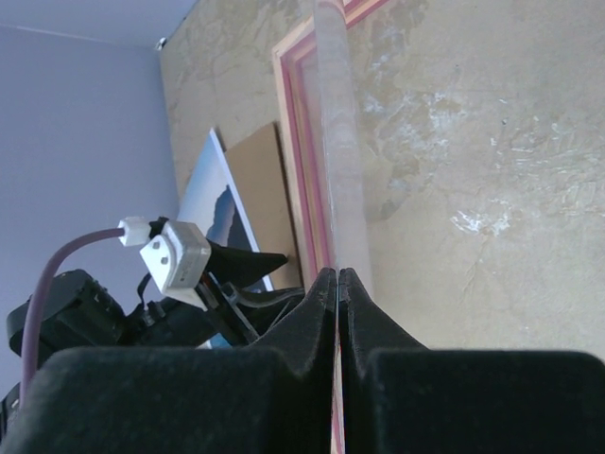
Looking through the camera, point (277,145) is about 0.472 m away.
Point (495,83) appears at a camera distance of 0.253 m.
Depth comparison of point (503,64) and point (173,240): the farther is point (173,240).
